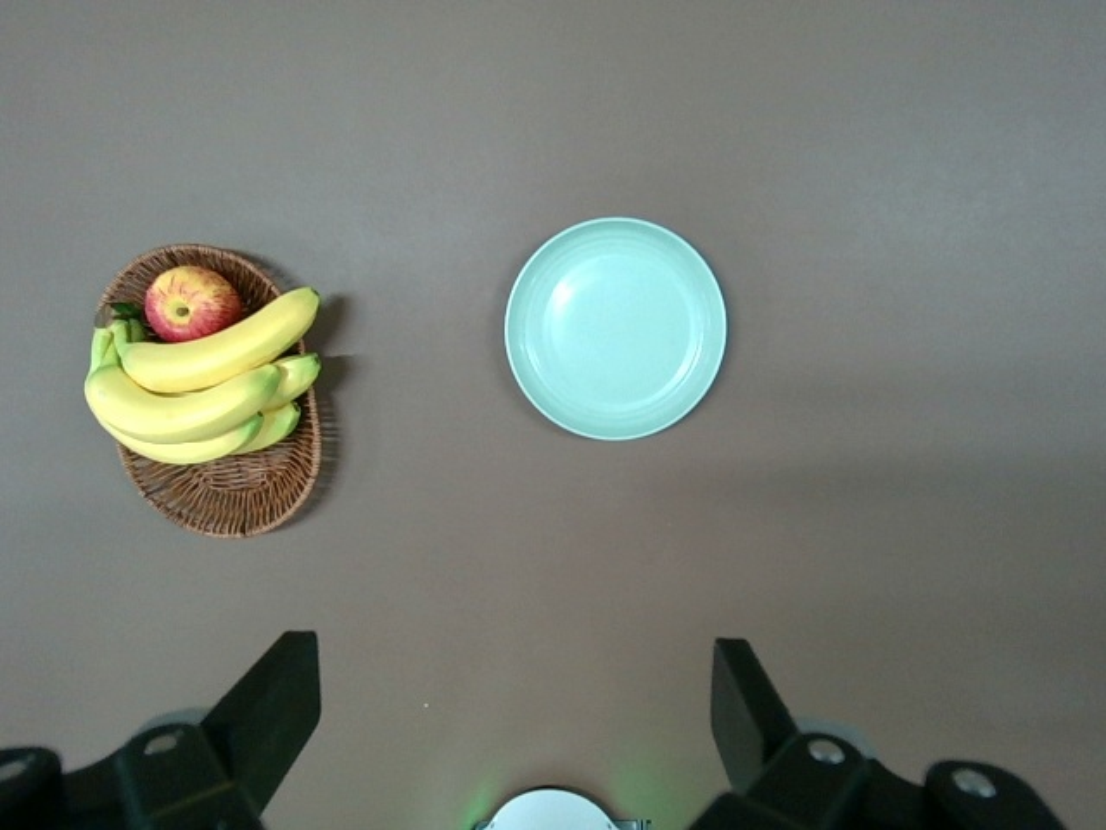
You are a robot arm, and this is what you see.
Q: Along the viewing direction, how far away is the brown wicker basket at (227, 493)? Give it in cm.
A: 67.1 cm
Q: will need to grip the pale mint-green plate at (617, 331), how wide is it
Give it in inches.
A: 7.8 in
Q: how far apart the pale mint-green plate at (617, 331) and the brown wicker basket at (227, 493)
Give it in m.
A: 0.421 m
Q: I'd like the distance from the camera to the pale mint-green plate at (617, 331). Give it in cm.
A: 62.2 cm
